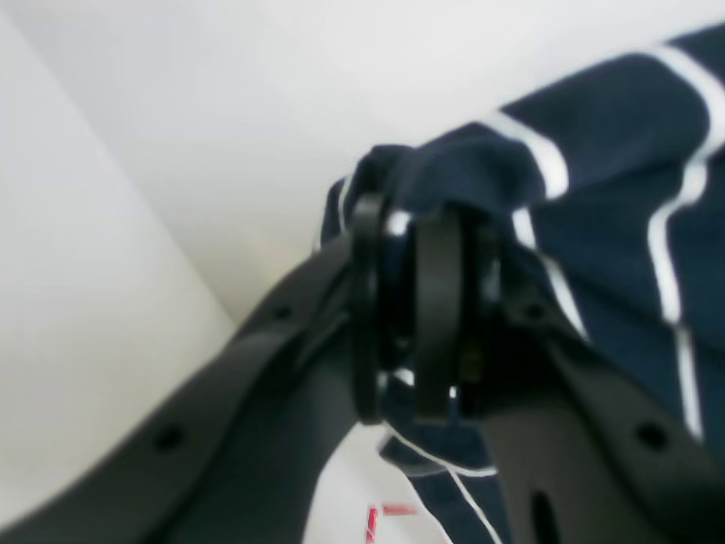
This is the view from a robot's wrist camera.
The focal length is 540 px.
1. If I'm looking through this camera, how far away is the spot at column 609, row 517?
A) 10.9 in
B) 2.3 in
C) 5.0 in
B
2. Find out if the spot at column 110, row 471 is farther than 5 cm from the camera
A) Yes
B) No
A
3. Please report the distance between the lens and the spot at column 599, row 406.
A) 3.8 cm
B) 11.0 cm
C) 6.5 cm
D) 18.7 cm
C
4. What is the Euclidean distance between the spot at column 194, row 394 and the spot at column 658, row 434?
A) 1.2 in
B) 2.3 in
B
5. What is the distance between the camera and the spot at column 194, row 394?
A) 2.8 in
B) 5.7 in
A
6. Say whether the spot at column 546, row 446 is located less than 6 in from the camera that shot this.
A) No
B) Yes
B
